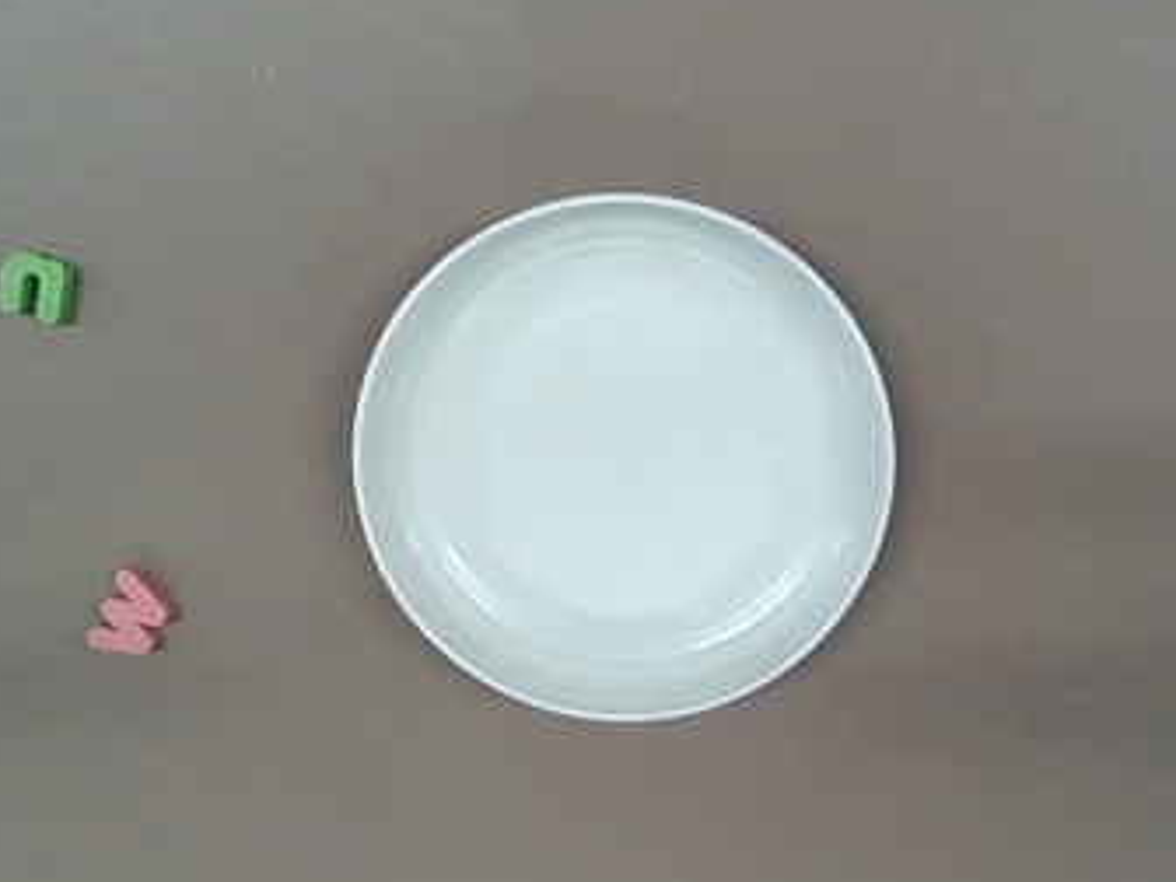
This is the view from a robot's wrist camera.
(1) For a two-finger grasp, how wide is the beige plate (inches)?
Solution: Probably around 7.8 inches.
